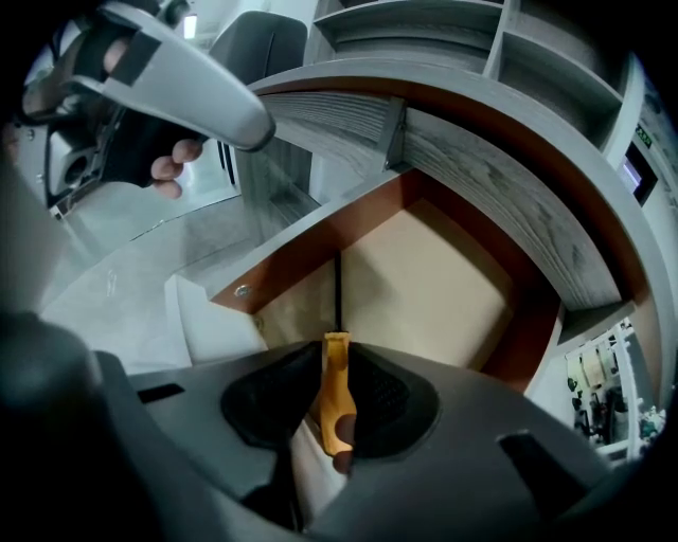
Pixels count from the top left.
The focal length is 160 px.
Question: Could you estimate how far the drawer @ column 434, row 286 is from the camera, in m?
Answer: 0.136

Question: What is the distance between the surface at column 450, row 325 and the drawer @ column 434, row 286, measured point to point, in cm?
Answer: 3.9

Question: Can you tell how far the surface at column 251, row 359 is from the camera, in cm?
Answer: 6.6

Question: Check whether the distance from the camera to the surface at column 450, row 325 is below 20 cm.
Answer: Yes

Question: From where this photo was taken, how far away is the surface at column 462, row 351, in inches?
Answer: 4.3

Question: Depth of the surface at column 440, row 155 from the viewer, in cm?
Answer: 9.3

